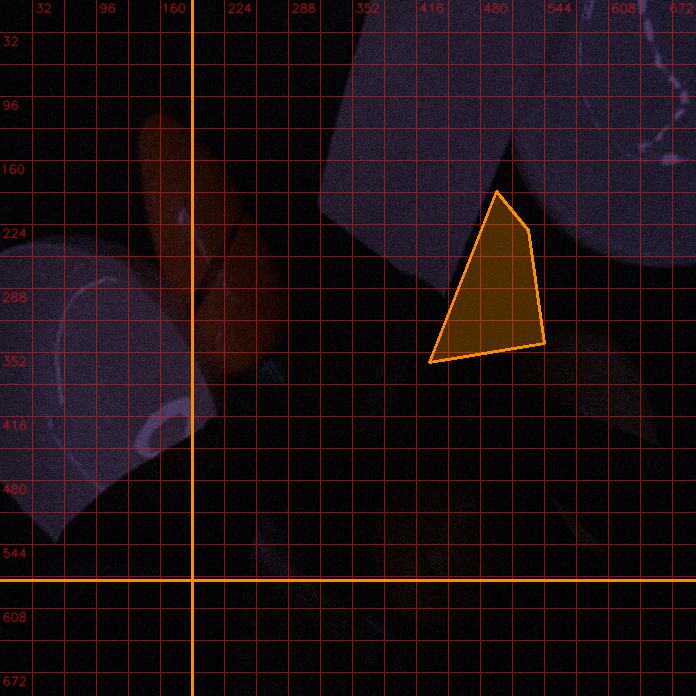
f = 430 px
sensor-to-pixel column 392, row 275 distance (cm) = 14.6
